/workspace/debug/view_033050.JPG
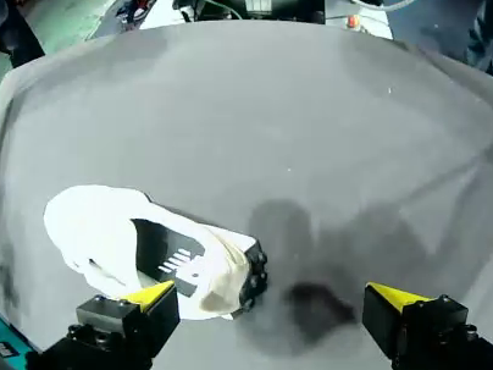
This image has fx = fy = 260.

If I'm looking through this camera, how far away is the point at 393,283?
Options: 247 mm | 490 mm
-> 247 mm
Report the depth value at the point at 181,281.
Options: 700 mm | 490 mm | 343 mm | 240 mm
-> 240 mm
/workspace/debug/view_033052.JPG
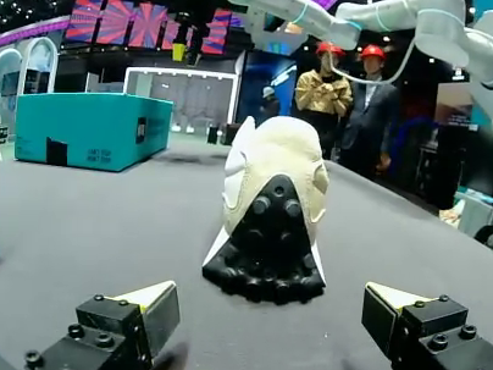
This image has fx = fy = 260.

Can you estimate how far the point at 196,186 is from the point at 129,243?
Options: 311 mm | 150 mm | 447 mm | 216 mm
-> 216 mm
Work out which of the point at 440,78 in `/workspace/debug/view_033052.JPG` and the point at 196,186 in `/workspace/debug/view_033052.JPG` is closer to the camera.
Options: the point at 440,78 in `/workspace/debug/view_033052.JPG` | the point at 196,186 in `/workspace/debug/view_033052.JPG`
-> the point at 196,186 in `/workspace/debug/view_033052.JPG`
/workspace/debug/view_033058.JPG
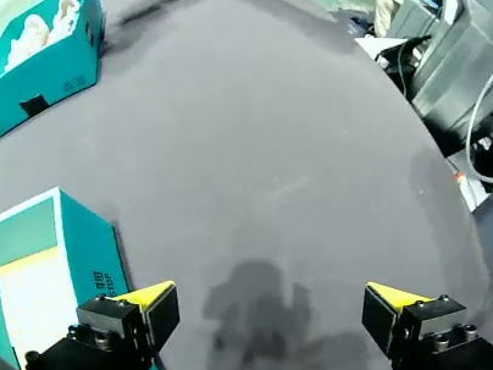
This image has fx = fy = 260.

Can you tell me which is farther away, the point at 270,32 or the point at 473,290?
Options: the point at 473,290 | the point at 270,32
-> the point at 270,32
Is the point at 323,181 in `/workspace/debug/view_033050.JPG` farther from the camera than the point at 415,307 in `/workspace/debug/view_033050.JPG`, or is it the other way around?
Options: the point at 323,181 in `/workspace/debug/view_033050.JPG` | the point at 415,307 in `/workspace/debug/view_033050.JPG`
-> the point at 323,181 in `/workspace/debug/view_033050.JPG`
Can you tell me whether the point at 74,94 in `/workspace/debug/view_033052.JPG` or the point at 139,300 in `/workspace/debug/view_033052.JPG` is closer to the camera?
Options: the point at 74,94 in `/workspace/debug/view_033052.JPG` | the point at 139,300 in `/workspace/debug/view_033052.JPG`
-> the point at 139,300 in `/workspace/debug/view_033052.JPG`
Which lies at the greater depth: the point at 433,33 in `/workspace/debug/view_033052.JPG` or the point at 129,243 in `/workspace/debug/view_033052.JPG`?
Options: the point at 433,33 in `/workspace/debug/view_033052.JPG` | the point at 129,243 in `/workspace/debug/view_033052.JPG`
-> the point at 433,33 in `/workspace/debug/view_033052.JPG`
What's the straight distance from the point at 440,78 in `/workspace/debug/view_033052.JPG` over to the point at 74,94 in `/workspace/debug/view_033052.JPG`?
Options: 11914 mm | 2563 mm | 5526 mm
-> 5526 mm
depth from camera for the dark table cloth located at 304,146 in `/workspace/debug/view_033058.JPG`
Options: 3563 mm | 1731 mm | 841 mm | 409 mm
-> 409 mm
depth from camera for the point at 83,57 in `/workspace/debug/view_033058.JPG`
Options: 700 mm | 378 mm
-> 378 mm
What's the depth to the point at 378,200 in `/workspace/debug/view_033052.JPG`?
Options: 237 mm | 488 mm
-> 488 mm
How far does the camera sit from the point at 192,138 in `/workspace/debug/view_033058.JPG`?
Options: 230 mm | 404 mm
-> 404 mm
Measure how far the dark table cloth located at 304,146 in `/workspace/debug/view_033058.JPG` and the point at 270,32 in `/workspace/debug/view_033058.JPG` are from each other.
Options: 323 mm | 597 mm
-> 323 mm
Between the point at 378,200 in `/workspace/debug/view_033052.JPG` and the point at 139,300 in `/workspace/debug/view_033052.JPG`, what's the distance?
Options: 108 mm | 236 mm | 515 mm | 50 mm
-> 515 mm
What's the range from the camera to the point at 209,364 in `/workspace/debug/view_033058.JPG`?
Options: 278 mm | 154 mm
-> 278 mm
